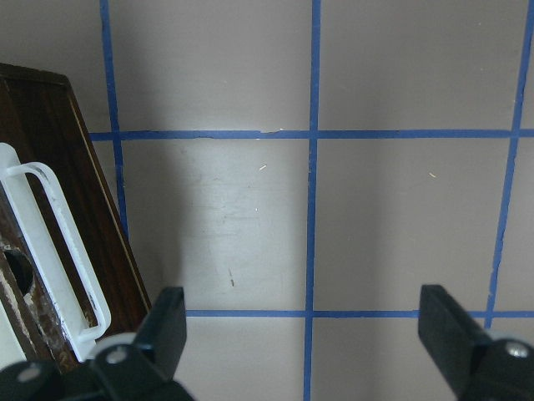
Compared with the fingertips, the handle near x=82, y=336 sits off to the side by 19 centimetres to the left.
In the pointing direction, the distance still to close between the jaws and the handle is 16 centimetres.
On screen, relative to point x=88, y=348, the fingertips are higher.
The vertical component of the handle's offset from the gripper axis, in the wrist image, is 12 centimetres down.
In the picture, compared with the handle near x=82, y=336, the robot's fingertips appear higher.
